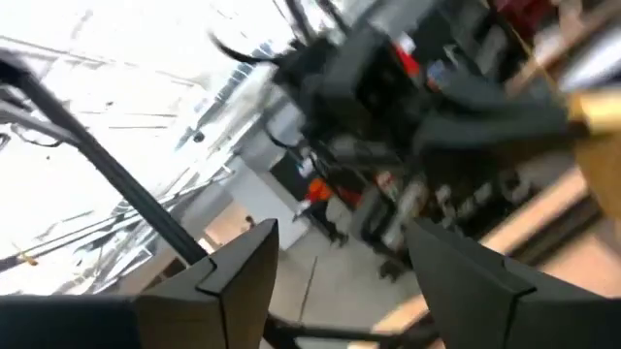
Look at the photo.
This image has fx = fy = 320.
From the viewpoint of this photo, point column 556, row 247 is 0.58 m away.
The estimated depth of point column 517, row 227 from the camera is 0.69 m.
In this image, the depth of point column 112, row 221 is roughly 4.15 m.
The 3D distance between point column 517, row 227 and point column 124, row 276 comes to 5.63 m.
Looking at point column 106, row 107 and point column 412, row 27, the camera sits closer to point column 106, row 107.
